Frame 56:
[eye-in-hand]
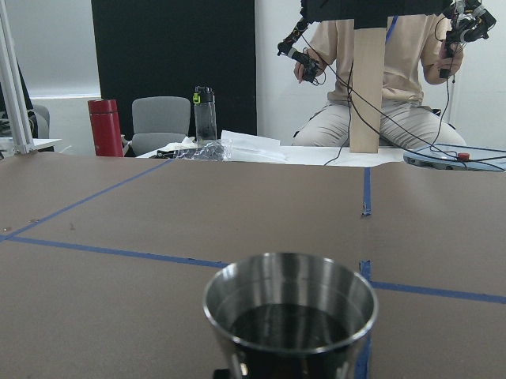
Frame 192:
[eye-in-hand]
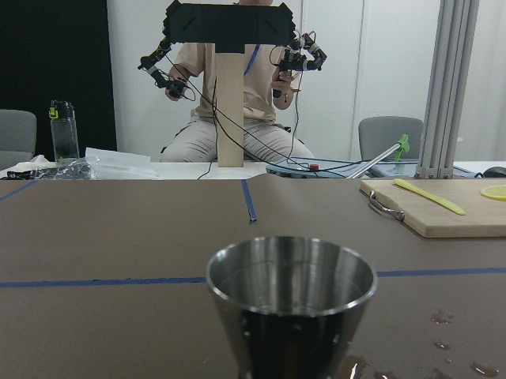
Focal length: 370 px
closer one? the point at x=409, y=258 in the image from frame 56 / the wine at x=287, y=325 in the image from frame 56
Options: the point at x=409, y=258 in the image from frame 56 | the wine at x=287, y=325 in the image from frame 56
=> the wine at x=287, y=325 in the image from frame 56
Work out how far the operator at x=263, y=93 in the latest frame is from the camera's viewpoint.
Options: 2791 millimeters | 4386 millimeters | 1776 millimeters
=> 1776 millimeters
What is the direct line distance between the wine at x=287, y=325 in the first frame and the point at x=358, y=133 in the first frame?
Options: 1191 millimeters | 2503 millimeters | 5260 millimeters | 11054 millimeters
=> 1191 millimeters
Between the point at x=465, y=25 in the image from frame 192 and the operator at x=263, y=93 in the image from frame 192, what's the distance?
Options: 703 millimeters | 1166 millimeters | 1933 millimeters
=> 1166 millimeters
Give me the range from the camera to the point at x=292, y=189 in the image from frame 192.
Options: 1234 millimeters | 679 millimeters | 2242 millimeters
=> 679 millimeters
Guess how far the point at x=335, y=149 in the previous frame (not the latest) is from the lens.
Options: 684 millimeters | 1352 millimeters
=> 1352 millimeters
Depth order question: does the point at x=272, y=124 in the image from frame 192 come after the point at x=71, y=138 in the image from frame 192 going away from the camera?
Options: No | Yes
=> Yes
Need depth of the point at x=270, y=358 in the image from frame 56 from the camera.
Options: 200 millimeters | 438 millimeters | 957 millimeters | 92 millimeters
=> 92 millimeters
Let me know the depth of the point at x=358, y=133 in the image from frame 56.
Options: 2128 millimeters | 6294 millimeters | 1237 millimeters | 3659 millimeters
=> 1237 millimeters
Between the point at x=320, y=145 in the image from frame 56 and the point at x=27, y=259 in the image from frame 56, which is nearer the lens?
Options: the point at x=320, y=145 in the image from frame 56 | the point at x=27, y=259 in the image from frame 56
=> the point at x=27, y=259 in the image from frame 56
